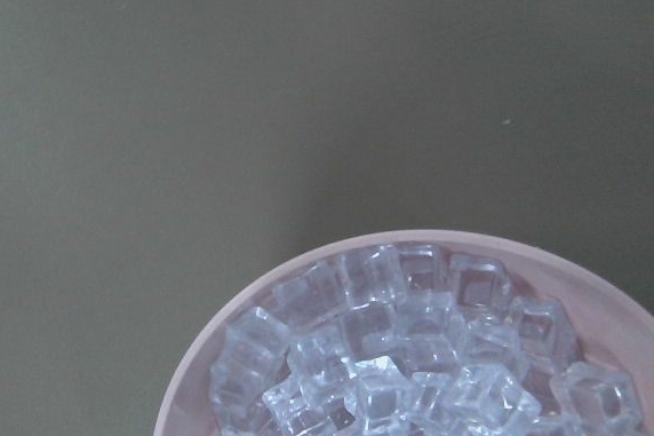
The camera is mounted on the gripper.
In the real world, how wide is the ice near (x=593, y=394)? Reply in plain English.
Width-wise, the ice near (x=593, y=394) comes in at 2.6cm.

